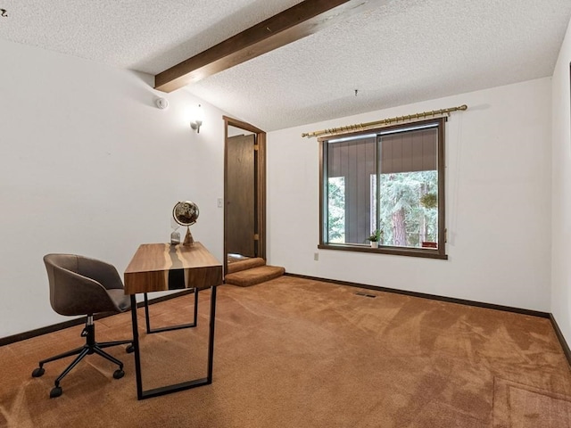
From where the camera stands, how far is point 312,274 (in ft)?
15.4

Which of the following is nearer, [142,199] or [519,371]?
[519,371]

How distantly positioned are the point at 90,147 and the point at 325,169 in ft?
9.79

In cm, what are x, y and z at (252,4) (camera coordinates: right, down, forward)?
(-25, -162, 236)

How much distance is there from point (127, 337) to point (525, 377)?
9.66 feet

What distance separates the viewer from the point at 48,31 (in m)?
2.49

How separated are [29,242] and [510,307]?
464cm

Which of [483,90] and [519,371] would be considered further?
[483,90]

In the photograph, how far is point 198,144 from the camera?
13.6ft

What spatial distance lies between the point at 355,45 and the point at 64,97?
2.73m

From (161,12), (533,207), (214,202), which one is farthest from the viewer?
(214,202)

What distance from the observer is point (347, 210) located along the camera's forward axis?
4.46m

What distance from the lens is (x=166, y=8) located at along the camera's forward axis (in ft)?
7.71

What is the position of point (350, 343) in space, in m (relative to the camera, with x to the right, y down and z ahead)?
(0.52, 1.04, 2.45)

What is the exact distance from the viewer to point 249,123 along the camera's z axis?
490 centimetres

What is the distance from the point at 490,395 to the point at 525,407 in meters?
0.16

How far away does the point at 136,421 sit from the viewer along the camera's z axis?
155cm

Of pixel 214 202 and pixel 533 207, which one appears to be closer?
pixel 533 207

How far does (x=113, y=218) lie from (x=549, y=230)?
4412 mm

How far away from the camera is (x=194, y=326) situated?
9.25ft

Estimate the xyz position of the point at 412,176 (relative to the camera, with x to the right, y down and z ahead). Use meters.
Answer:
(1.62, -0.47, 3.87)

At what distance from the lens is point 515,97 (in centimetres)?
312

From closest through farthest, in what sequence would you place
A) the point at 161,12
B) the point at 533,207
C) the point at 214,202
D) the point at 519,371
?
the point at 519,371 → the point at 161,12 → the point at 533,207 → the point at 214,202
